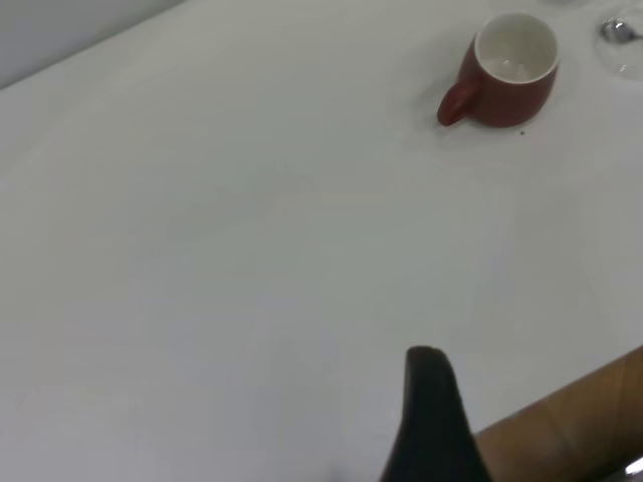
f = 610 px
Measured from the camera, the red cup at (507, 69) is 25.5 inches away.
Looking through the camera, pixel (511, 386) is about 22.9 inches away.
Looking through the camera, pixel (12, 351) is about 24.7 inches away.
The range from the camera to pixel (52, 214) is 26.3 inches.
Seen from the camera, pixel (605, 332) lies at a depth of 23.2 inches.
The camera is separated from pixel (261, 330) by 24.2 inches.
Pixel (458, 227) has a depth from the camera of 24.8 inches.
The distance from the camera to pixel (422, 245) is 24.7 inches.
